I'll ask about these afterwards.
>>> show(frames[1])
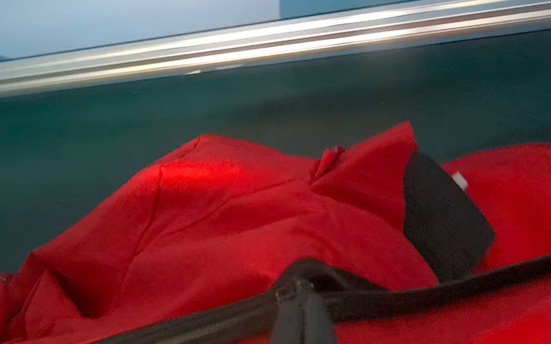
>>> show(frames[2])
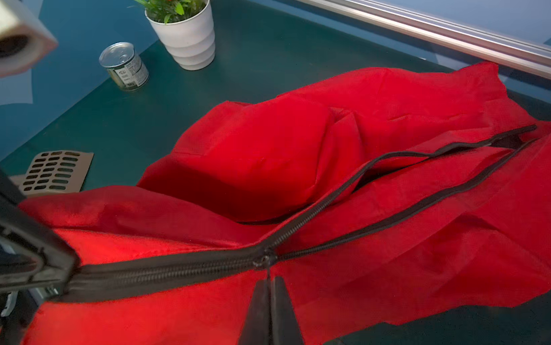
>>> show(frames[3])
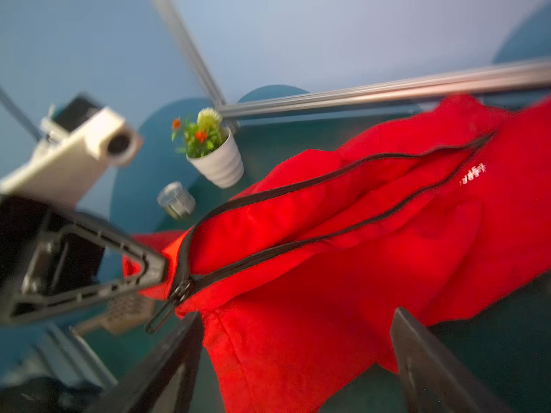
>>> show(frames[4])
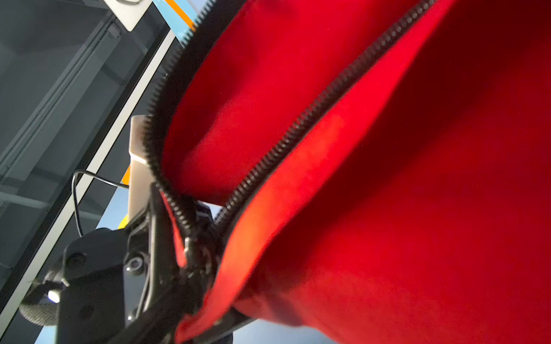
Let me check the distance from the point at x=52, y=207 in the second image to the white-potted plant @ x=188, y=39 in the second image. Approximately 417 mm
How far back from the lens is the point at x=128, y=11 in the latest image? Approximately 1913 mm
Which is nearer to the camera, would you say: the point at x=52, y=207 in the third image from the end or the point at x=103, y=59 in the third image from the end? The point at x=52, y=207 in the third image from the end
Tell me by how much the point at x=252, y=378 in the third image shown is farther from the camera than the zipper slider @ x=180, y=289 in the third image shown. Approximately 26 mm
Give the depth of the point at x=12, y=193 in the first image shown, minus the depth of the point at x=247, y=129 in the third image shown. -366 mm
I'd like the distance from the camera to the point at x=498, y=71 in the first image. Approximately 404 mm
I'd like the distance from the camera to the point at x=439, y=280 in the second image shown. Approximately 250 mm
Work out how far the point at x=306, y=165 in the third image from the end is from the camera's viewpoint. Approximately 299 mm
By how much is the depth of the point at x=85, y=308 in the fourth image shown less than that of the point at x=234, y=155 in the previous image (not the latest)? 490 mm
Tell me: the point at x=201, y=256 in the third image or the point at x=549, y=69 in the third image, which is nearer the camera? The point at x=201, y=256 in the third image
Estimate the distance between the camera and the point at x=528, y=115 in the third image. Approximately 317 mm
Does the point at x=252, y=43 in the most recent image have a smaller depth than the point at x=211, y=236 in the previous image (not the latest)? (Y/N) Y
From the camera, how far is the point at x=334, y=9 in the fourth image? Approximately 60 mm
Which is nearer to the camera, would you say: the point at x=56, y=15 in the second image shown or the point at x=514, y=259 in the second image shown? The point at x=514, y=259 in the second image shown
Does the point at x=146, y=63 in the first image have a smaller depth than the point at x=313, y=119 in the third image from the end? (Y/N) N
